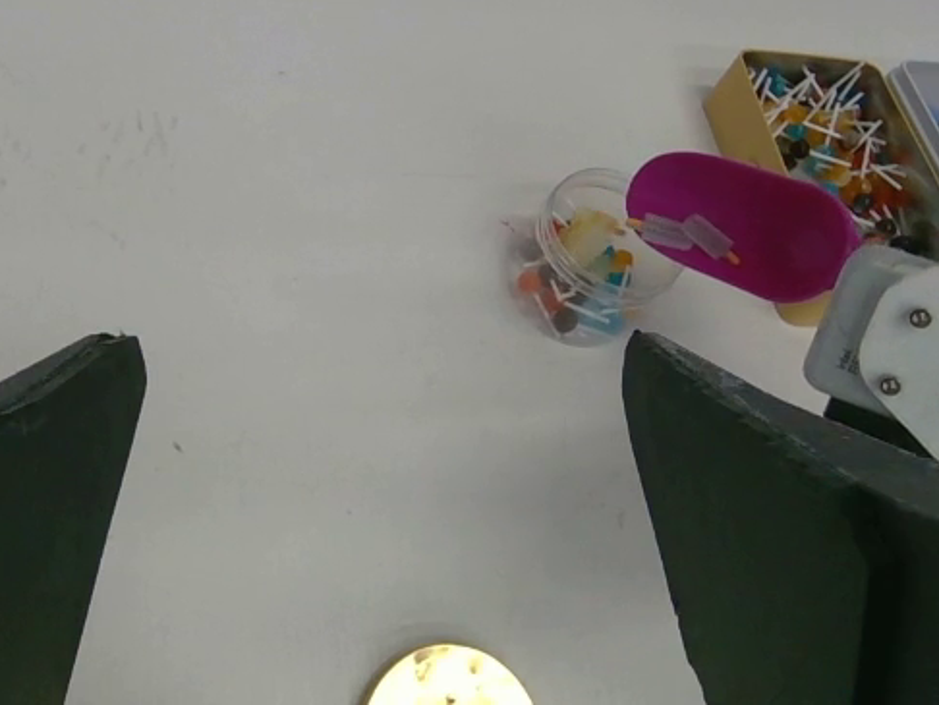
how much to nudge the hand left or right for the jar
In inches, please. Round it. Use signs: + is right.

+4

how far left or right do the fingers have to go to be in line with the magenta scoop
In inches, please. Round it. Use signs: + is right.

+7

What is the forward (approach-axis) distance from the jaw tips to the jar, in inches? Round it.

8

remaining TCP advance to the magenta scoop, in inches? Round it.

7

